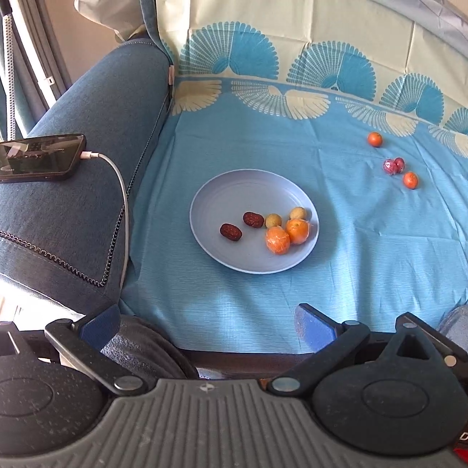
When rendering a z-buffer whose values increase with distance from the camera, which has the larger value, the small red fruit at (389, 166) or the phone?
The small red fruit.
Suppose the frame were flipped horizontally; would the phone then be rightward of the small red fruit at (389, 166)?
Yes.
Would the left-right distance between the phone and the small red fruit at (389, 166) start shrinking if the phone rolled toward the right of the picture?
Yes.
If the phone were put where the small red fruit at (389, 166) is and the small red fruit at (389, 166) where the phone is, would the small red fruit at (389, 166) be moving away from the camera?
No.
